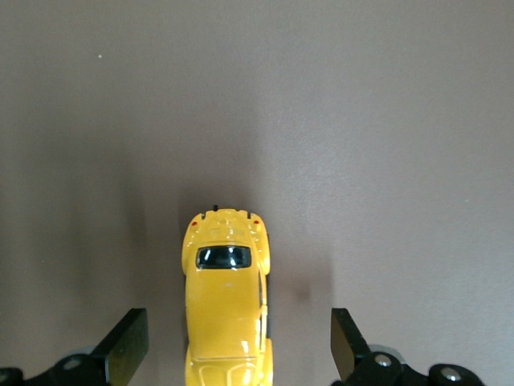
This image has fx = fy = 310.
Quick one: lateral offset from the jaws to the yellow beetle car located at (226,247)? Answer: 5 mm to the left
